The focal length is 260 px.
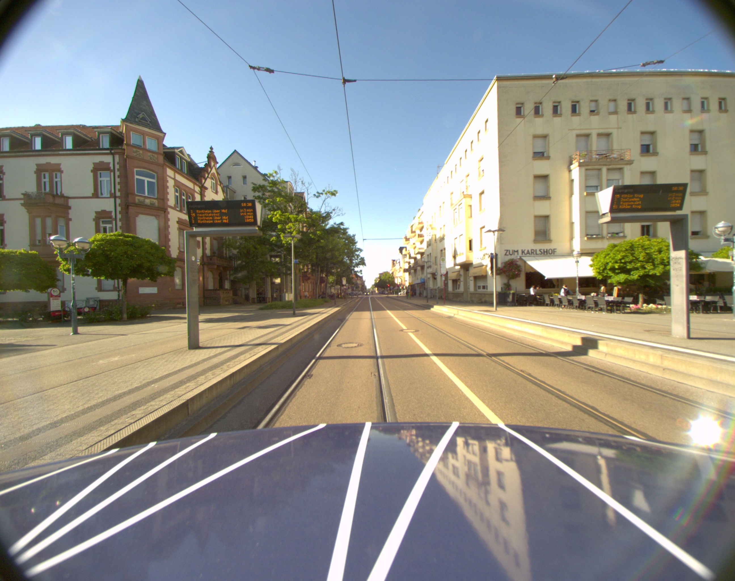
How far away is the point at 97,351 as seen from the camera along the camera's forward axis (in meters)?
7.62

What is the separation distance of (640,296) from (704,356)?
14588 mm

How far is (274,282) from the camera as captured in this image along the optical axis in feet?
147

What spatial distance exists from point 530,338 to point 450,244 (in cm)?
2810

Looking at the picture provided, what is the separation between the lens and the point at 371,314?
18.0m

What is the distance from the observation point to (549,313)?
1409 centimetres

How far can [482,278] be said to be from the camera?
25.3m

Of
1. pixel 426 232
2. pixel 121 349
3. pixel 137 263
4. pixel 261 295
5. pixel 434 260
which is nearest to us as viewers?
pixel 121 349

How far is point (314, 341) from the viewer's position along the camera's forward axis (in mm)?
8769

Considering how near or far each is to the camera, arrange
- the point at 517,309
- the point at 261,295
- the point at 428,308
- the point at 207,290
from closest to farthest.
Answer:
1. the point at 517,309
2. the point at 428,308
3. the point at 207,290
4. the point at 261,295

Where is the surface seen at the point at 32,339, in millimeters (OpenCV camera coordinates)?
(-12879, 1776, 9882)

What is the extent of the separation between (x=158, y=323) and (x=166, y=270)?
137 inches

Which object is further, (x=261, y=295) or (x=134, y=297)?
(x=261, y=295)

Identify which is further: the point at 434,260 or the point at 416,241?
the point at 416,241

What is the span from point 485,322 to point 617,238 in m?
17.6

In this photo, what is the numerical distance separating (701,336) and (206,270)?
35.2 metres

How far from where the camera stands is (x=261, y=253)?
3117 centimetres

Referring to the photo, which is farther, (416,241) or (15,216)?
(416,241)

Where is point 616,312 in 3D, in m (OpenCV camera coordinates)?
(12.69, 0.97, 13.23)

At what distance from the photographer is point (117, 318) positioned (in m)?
15.5

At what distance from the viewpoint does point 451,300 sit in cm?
3396

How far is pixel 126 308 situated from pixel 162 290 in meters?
8.15

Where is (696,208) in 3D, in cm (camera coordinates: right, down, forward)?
(2649, -689, 2087)
